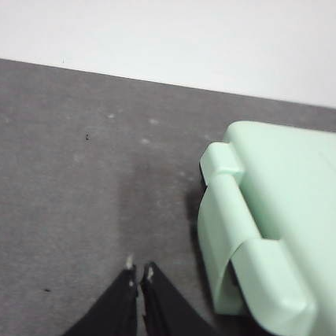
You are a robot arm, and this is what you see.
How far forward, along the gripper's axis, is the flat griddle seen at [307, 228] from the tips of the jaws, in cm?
8.5

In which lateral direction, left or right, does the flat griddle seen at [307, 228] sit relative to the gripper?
right

